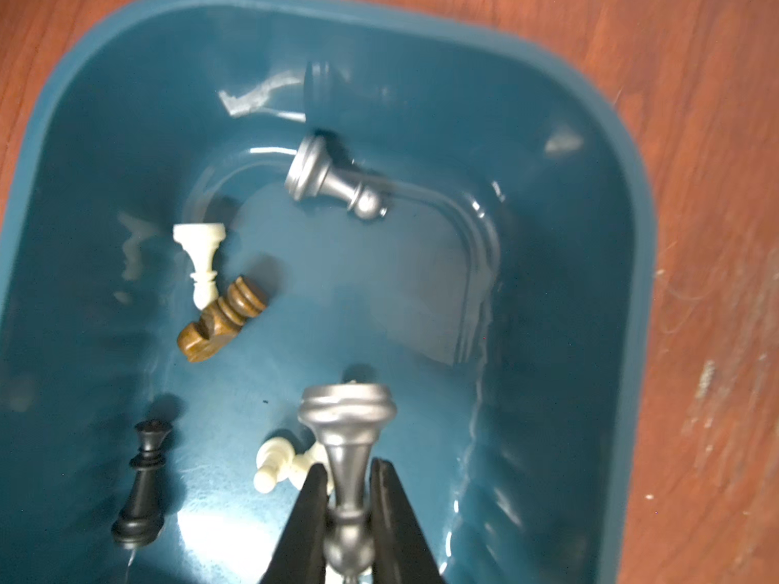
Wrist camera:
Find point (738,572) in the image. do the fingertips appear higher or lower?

Higher.

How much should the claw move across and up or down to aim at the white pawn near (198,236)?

Left: 0.064 m, up: 0.044 m.

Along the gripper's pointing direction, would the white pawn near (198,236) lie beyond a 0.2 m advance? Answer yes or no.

No.

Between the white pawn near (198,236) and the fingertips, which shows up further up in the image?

The white pawn near (198,236).

